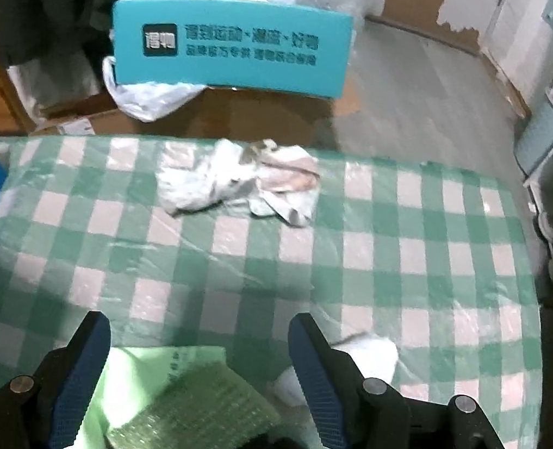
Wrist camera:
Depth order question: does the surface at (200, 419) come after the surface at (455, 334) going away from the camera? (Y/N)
N.
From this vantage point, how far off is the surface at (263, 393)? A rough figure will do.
0.24 metres.
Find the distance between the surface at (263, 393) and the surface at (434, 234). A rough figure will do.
0.23 metres.
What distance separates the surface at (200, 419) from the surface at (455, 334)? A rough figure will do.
0.24 metres.
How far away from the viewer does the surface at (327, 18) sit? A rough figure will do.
0.40 metres.
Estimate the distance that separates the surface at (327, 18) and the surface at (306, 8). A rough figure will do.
0.03 metres.
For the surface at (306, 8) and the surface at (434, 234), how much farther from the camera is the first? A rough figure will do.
0.07 metres.
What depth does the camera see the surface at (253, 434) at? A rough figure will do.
0.18 metres.
